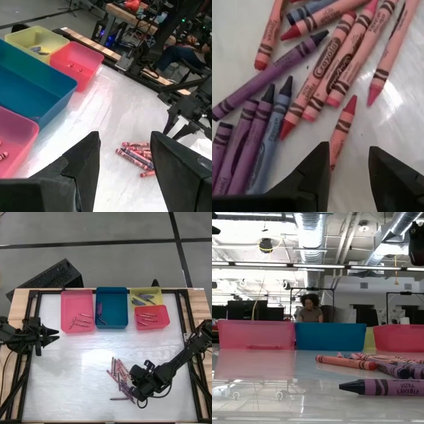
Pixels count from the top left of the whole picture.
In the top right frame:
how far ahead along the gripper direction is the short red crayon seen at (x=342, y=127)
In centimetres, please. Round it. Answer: 2cm
